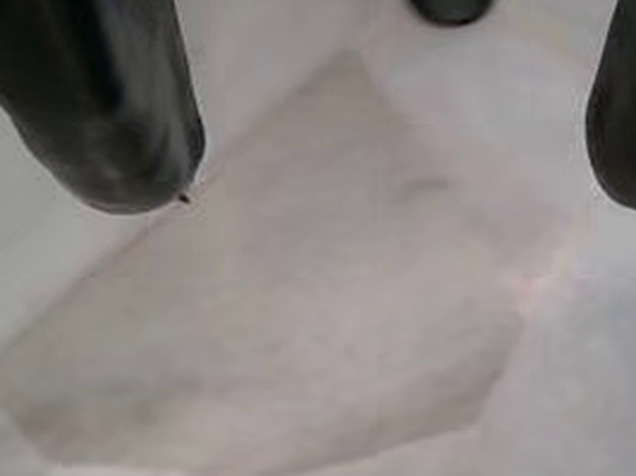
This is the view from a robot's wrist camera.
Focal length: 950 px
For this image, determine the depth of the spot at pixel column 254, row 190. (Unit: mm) 636
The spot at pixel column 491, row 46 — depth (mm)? 625
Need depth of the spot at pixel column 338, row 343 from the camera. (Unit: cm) 65.2
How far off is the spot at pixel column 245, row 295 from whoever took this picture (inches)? 25.4
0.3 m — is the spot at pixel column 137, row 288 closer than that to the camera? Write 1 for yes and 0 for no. 0
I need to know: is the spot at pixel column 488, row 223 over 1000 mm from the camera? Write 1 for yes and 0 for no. 0
